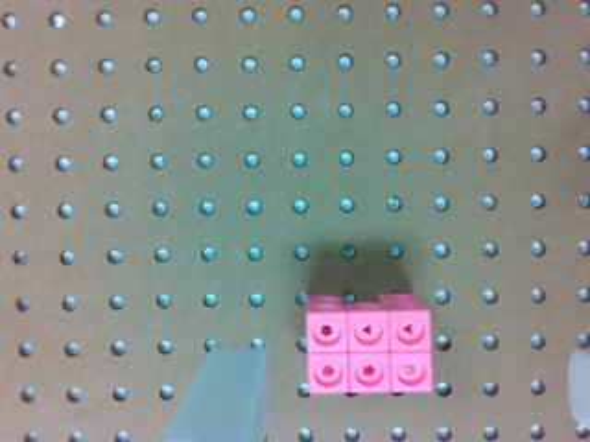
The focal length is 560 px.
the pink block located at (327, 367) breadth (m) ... 0.018
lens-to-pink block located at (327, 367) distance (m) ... 0.273
